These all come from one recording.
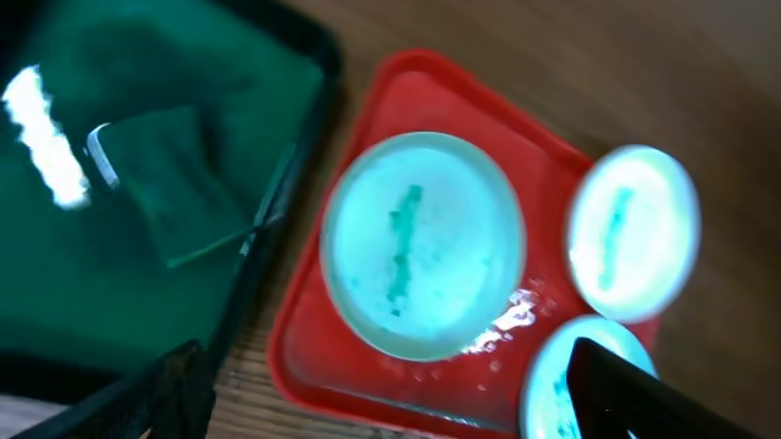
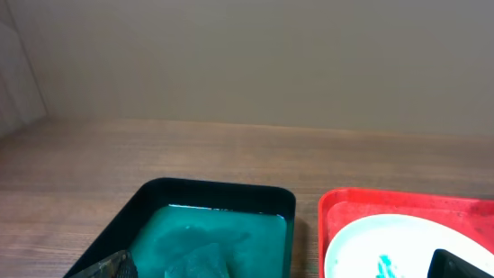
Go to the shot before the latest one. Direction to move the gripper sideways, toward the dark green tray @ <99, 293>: left.
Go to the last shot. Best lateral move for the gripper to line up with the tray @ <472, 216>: right.
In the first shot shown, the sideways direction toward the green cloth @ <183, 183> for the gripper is left.
